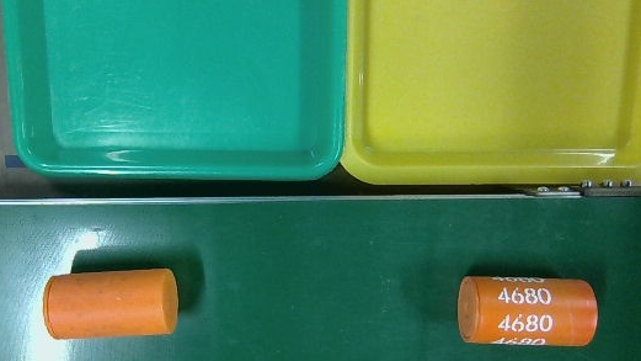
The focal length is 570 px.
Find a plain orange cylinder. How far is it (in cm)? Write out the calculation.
Location: (123, 302)
Edge pixels: (43, 307), (177, 300)
Span in the image = sqrt((177 - 43)**2 + (307 - 300)**2) = 134 px
Physical span ~ 8.9 cm
Distance = focal length * physical span / span in the image = 570 * 8.9 / 134 = 37.9 cm
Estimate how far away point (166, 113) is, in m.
0.451
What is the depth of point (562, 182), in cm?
43.6
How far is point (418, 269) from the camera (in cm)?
41.4
